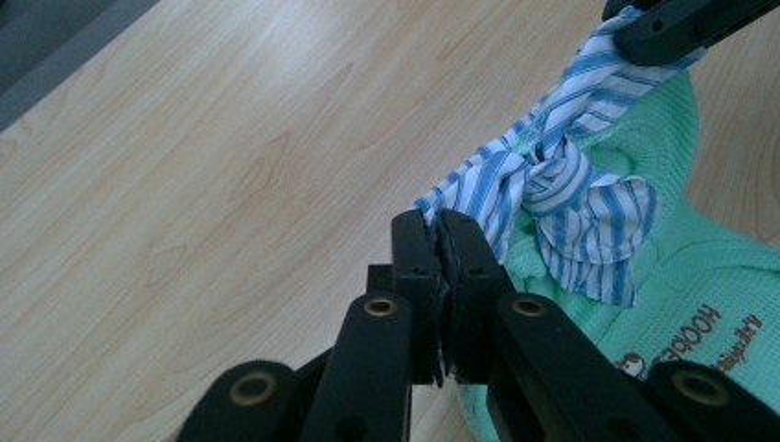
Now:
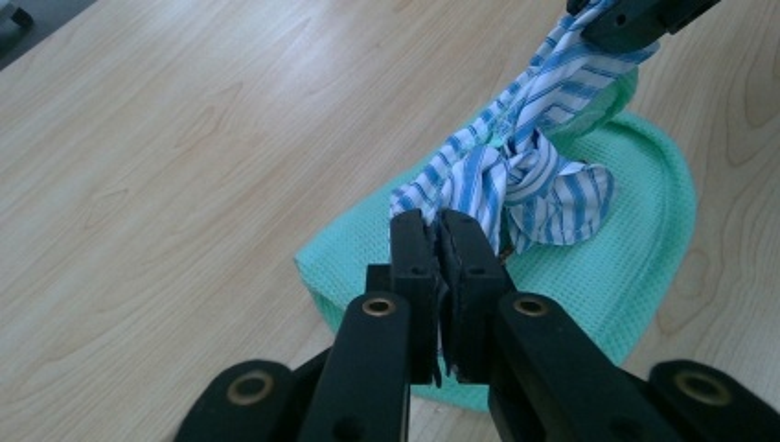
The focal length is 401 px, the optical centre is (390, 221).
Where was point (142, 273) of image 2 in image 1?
[212, 334]
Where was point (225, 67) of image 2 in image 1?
[270, 113]
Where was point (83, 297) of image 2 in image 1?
[156, 357]
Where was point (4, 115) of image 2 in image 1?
[46, 157]
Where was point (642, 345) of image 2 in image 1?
hidden
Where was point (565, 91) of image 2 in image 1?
moved
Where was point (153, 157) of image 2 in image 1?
[208, 211]
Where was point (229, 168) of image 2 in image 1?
[286, 226]
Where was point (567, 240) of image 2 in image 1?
moved
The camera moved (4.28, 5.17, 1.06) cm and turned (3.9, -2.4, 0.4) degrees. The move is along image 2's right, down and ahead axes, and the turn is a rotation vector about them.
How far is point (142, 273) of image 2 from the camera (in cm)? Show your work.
Same point in image 1: (212, 334)
Lens distortion: small
Without the rotation = (212, 334) rotated by (-3.9, 2.4, -0.4) degrees = (229, 363)
Parallax in y = 363 - 273 = 90 px
Pixels from centre = 363 - 221 = 142 px
Depth = (focal length * move down - pixels from centre * move ahead) / parallax = (401 * 5.17 - 142 * 1.06) / 90 = (2073.17 - 150.52) / 90 = 1922.65 / 90 = 21.4 cm
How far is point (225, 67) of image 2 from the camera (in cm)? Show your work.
Same point in image 1: (270, 113)
Lens distortion: small
Without the rotation = (270, 113) rotated by (-3.9, 2.4, -0.4) degrees = (289, 144)
Parallax in y = 144 - 67 = 77 px
Pixels from centre = 144 - 221 = -77 px
Depth = (focal length * move down - pixels from centre * move ahead) / parallax = (401 * 5.17 - (-77) * 1.06) / 77 = (2073.17 - (-81.62)) / 77 = 2154.79 / 77 = 28.0 cm
